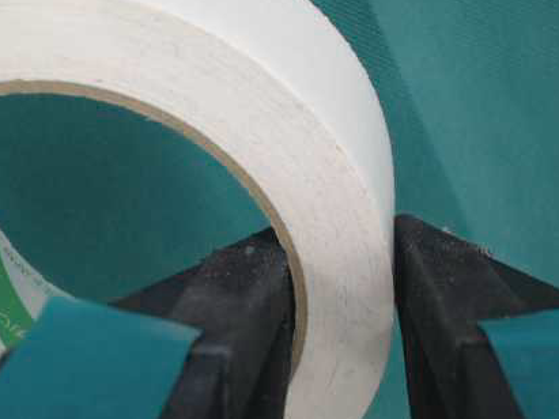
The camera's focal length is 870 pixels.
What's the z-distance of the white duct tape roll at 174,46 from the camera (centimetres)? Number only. 11.6
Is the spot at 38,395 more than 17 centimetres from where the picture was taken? Nope.
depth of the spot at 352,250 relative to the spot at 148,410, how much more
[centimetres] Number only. 5.4
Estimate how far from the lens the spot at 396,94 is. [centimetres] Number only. 25.8
